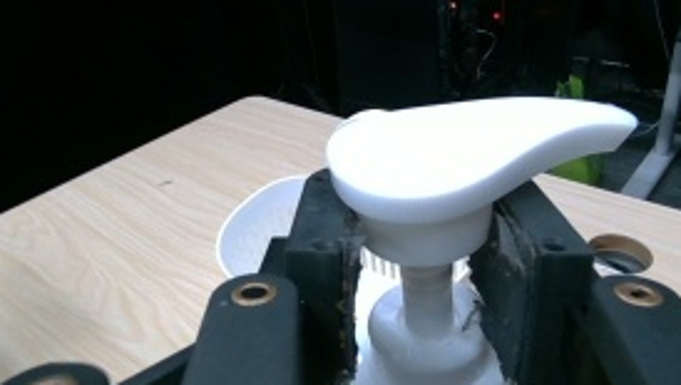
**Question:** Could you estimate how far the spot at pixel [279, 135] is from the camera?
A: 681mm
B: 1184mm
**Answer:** A

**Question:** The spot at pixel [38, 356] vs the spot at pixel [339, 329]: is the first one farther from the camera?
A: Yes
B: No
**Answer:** A

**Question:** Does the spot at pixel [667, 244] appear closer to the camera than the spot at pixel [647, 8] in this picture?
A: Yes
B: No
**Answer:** A

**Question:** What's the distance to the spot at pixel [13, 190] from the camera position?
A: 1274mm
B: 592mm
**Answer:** A

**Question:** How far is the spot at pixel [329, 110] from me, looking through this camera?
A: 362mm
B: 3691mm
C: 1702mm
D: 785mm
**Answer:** C

